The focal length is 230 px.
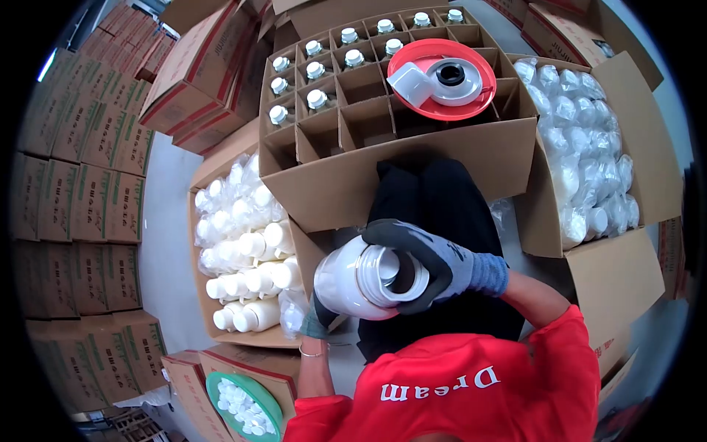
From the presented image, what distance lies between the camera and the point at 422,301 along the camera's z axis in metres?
0.239

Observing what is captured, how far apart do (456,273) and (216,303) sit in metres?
0.957

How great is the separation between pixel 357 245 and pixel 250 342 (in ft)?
2.401

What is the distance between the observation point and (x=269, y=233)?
68.7 centimetres

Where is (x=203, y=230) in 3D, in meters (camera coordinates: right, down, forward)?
(-0.625, 0.045, 0.781)

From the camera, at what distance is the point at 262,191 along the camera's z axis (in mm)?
681

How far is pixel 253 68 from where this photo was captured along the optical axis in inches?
37.73

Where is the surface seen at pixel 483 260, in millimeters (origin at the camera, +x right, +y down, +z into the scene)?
(167, 52, 256)

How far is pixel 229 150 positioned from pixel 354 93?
2.337 ft

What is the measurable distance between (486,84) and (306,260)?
64.1 cm

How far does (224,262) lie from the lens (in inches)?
29.95

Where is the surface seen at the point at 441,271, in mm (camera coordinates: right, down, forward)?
(99, 59, 239)

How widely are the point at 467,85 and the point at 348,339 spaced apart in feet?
2.739

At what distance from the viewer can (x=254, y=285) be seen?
2.280 feet

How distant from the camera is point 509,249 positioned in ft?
2.143

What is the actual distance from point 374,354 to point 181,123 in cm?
136.3

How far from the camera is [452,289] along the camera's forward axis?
9.40 inches

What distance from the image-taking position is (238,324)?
2.267ft
